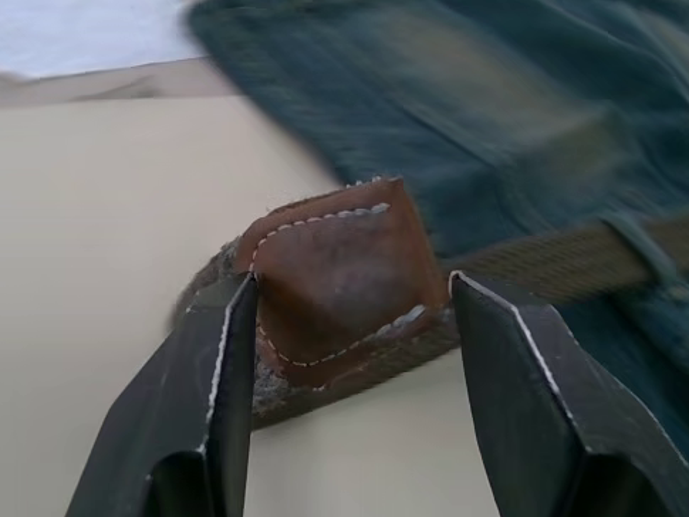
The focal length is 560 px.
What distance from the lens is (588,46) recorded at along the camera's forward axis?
37.8 centimetres

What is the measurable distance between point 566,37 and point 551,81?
5.8 cm

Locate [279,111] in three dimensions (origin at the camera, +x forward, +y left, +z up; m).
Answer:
(0.255, 0.030, 0.067)

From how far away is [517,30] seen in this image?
382 mm

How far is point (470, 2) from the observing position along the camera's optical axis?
39.0cm

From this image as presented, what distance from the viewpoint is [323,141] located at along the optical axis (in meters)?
0.250

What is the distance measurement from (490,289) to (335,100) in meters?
0.205

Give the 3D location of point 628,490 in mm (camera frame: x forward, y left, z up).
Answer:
(60, -30, -24)

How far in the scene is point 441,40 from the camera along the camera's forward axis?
346 millimetres

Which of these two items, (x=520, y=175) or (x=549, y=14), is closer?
(x=520, y=175)

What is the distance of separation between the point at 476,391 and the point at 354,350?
0.081ft

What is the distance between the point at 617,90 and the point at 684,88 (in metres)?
0.043

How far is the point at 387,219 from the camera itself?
10.3cm

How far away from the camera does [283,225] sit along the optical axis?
10.5 cm

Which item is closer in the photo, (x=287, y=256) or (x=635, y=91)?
(x=287, y=256)

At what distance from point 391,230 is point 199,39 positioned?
0.215 m

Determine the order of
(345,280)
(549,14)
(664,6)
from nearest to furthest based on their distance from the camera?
(345,280) < (549,14) < (664,6)

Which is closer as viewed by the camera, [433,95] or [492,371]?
[492,371]

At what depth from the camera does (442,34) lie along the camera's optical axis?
0.352 metres

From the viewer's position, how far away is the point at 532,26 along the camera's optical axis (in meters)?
0.390

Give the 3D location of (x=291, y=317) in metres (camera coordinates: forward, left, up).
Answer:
(0.105, 0.010, -0.011)

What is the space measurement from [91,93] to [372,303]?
0.188m

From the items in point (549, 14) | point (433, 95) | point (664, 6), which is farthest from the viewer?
point (664, 6)
